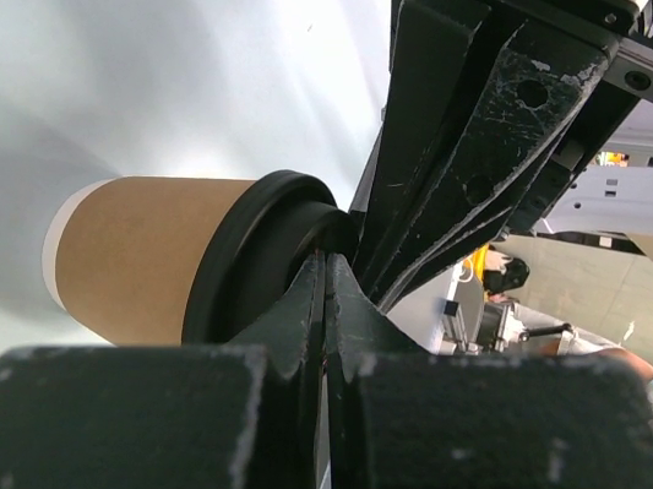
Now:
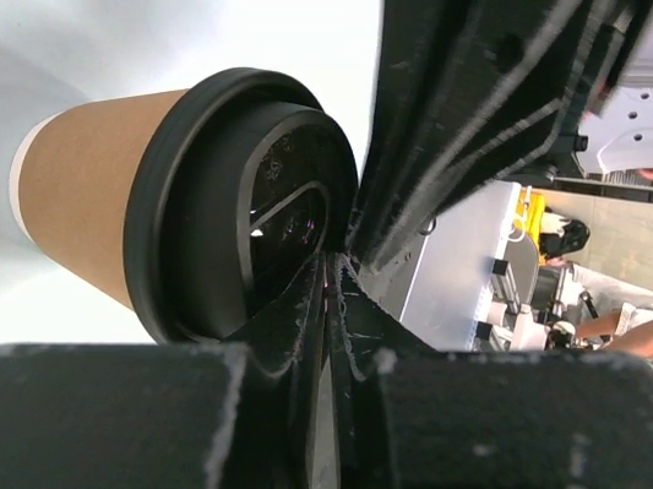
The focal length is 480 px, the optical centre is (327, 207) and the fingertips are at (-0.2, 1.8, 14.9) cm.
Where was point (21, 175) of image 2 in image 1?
[61, 242]
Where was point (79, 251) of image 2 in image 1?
[120, 321]
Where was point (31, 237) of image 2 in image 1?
[62, 303]
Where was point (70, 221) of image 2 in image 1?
[116, 291]
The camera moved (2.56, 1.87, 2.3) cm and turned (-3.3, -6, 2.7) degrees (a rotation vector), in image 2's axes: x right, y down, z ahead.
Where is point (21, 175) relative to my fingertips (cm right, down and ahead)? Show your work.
Match in image 1: (61, 242)
Lens distortion: small
Without the rotation = (61, 242) rotated by (3.3, 6, -2.7) degrees = (125, 224)
Parallax in x = 125 - 21 = 104 px
Pixels from centre = 125 - 327 = -202 px
Depth = (focal length × move right - pixels from centre × move ahead) / parallax = (480 × 2.56 - (-202) × 2.3) / 104 = (1228.8 - (-464.6)) / 104 = 1693.4 / 104 = 16.3 cm
Right of the camera = (x - centre x) × depth / focal length = (21 - 327) × 16.3 / 480 = -10.4 cm
Down from the camera = (y - centre y) × depth / focal length = (175 - 207) × 16.3 / 480 = -1.1 cm
From the fingertips = (right, down, depth) - fingertips = (-10.4, -1.1, 16.3) - (-0.2, 1.8, 14.9) = (-10.2, -2.9, 1.4) cm
Between the fingers? no
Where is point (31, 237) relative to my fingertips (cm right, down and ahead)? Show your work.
Match in image 1: (62, 303)
Lens distortion: small
Without the rotation = (62, 303) rotated by (3.3, 6, -2.7) degrees = (130, 281)
Parallax in x = 130 - 31 = 99 px
Pixels from centre = 130 - 327 = -197 px
Depth = (focal length × move right - pixels from centre × move ahead) / parallax = (480 × 2.56 - (-197) × 2.3) / 99 = (1228.8 - (-453.1)) / 99 = 1681.9 / 99 = 17.0 cm
Right of the camera = (x - centre x) × depth / focal length = (31 - 327) × 17.0 / 480 = -10.5 cm
Down from the camera = (y - centre y) × depth / focal length = (237 - 207) × 17.0 / 480 = 1.1 cm
From the fingertips = (right, down, depth) - fingertips = (-10.5, 1.1, 17.0) - (-0.2, 1.8, 14.9) = (-10.3, -0.7, 2.1) cm
Between the fingers? no
